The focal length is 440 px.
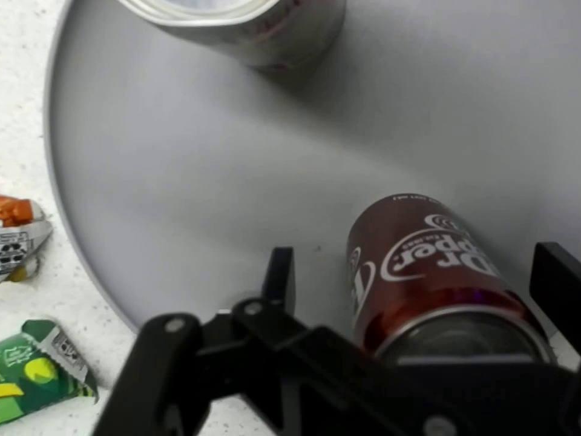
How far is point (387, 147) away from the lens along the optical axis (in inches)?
8.08

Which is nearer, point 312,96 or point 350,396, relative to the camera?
point 350,396

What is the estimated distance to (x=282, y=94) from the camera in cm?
20.4

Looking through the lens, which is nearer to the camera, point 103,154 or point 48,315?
point 103,154

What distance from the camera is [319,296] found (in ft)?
0.753

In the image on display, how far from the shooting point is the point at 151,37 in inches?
7.99

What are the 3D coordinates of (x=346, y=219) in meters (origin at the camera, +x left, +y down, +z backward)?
(-0.028, 0.001, -0.217)

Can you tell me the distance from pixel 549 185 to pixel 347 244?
0.099m

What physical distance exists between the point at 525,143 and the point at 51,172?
0.714 ft

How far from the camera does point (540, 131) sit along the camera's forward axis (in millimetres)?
194

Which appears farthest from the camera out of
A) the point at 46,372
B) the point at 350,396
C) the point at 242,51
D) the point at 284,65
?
the point at 46,372

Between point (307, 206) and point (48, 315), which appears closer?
point (307, 206)

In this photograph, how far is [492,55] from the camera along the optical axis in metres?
0.188

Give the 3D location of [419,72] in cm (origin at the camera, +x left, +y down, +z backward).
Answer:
(-5.8, -6.5, -19.4)

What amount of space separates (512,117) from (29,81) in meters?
0.224

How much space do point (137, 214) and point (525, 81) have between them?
19.3 cm

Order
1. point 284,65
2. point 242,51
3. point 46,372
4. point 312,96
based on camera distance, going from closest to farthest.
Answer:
point 242,51, point 284,65, point 312,96, point 46,372

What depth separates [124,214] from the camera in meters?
0.226

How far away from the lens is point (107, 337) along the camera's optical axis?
0.256 m

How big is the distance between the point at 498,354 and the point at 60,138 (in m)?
0.202

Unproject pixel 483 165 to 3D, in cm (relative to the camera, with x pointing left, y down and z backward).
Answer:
(-9.1, -2.5, -20.2)

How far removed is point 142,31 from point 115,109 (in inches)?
1.46

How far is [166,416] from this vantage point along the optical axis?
0.085 metres
